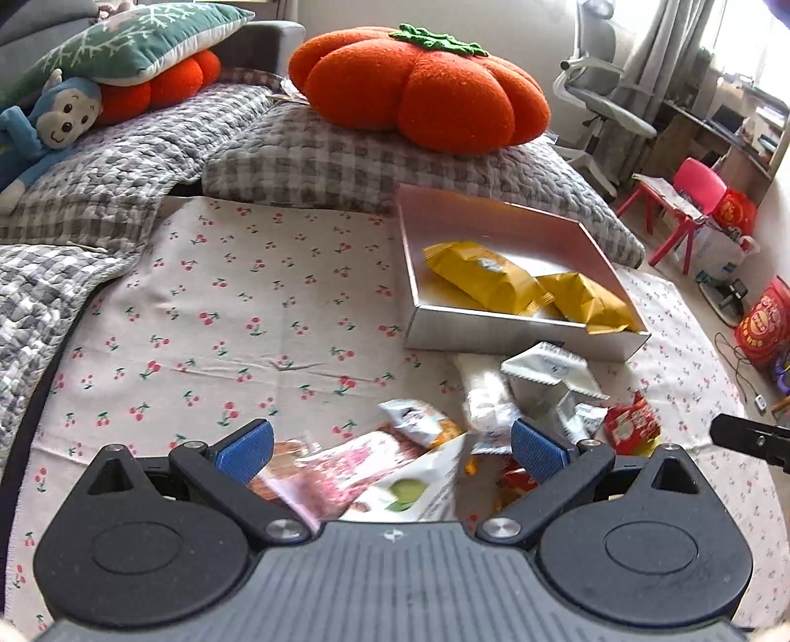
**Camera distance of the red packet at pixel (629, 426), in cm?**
Around 25 cm.

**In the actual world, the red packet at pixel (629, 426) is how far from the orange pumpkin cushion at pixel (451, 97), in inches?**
Around 14 in, point to point.

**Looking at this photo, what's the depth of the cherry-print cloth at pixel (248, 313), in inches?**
Around 11 in.

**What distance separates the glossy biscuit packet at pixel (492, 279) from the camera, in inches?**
About 12 in.

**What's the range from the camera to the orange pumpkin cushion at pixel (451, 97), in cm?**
33 cm from the camera.

